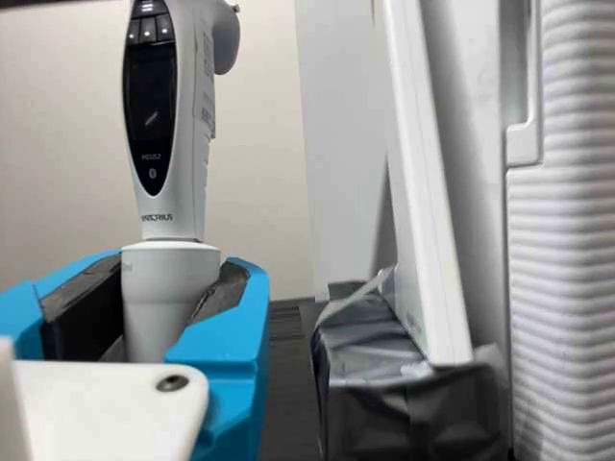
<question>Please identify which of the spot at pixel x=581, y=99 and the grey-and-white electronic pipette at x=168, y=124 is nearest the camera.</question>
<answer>The grey-and-white electronic pipette at x=168, y=124</answer>
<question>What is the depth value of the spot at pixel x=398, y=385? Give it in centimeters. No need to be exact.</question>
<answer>20 centimeters</answer>
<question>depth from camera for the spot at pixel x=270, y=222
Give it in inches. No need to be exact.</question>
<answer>36 inches</answer>
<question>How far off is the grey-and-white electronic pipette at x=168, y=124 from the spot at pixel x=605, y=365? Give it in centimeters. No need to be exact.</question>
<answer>22 centimeters</answer>
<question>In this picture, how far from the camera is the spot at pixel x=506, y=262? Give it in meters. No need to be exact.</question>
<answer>0.23 meters</answer>
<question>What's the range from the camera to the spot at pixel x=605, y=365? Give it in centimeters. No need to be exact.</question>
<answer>20 centimeters</answer>
